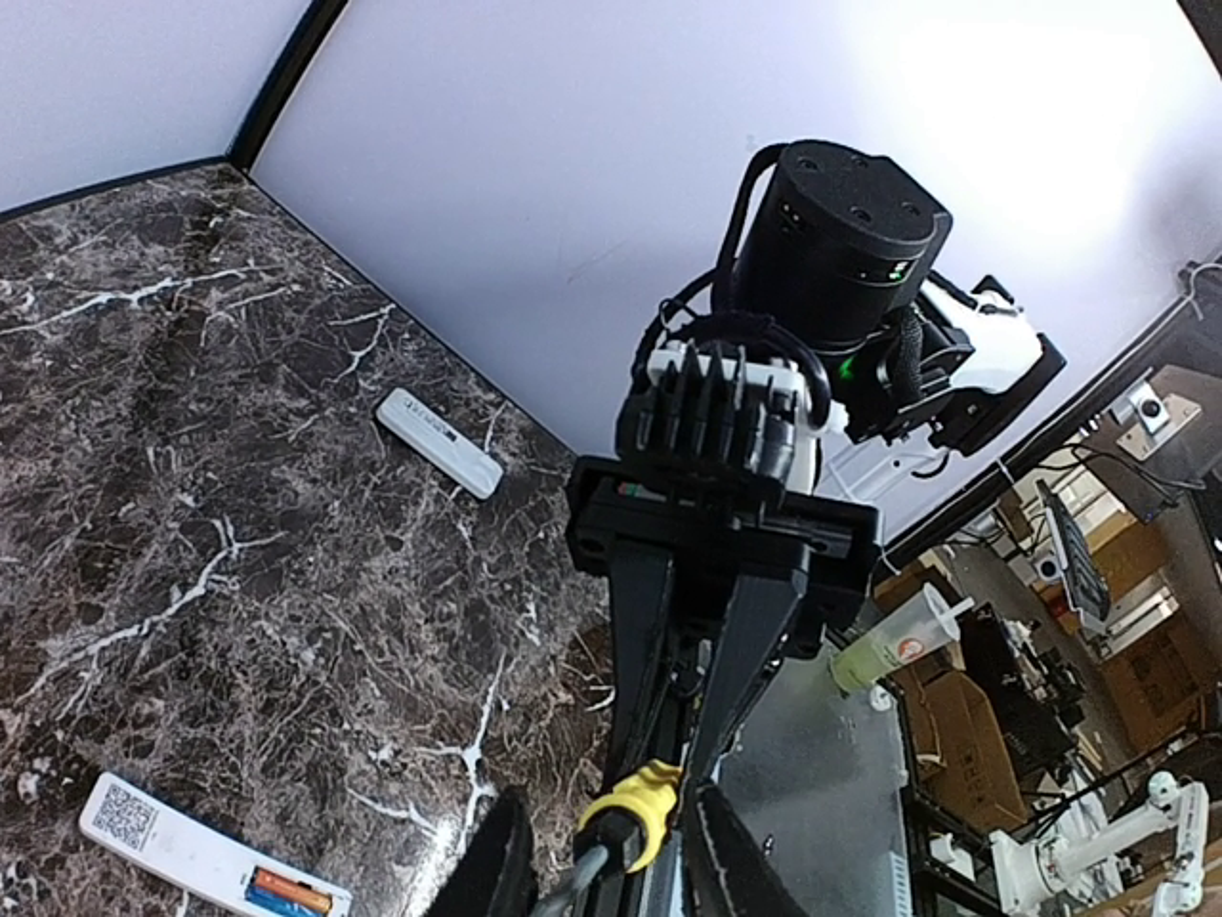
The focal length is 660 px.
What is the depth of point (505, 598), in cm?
54.7
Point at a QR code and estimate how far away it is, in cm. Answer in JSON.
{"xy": [125, 816], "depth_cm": 23.0}
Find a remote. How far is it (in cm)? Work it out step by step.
Location: (405, 415)
Edge pixels: (385, 400), (496, 488)
Size in pixels = √((496 - 385)² + (488 - 400)²) = 142 px
Actual size ≈ 13.2 cm
Depth = focal length × actual size / size in pixels = 660 × 13.2 / 142 = 61.4 cm
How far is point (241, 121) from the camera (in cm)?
67.5
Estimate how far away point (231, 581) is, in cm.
38.2
